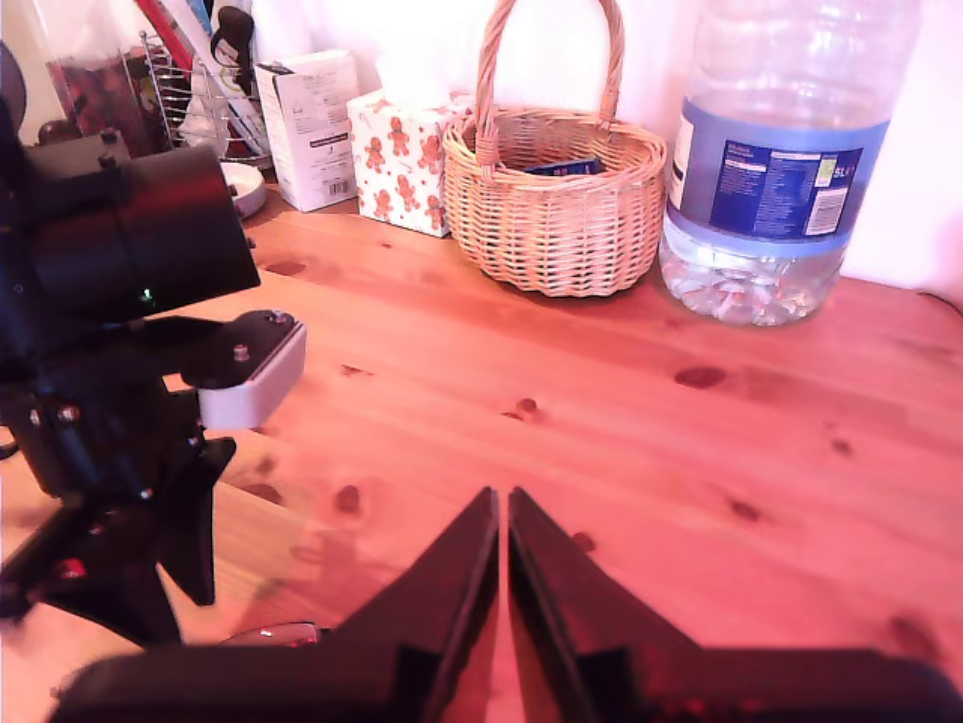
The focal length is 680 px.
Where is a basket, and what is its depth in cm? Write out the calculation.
Pixel: (569, 234)
Opposite edges: (444, 148), (665, 148)
Size in pixels = 665 - 444 = 221 px
Real size ~ 19.4 cm
Distance from the camera = focal length * real size / size in pixels = 680 * 19.4 / 221 = 59.7 cm
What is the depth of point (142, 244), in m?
0.255
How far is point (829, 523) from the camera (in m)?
0.419
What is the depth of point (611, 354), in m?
0.559
